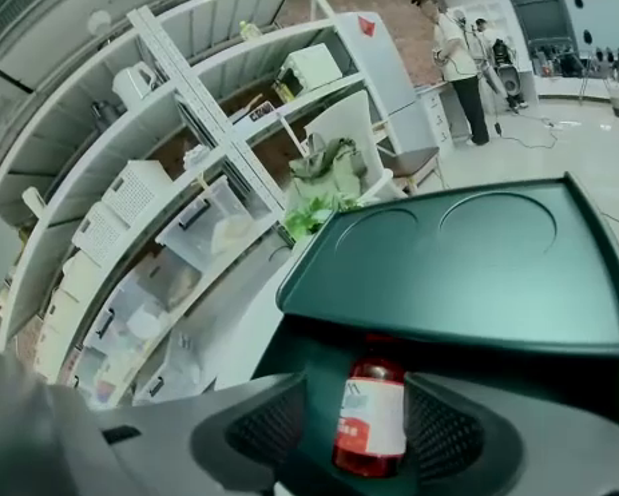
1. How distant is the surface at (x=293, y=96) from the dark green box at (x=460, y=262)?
1.370 m
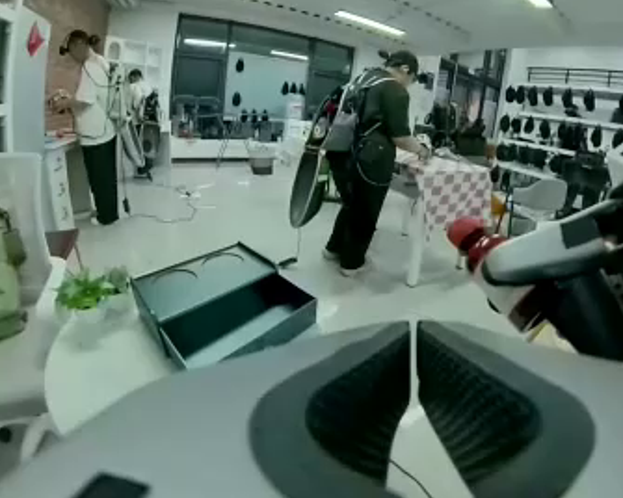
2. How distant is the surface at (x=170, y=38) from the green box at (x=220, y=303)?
4.934 m
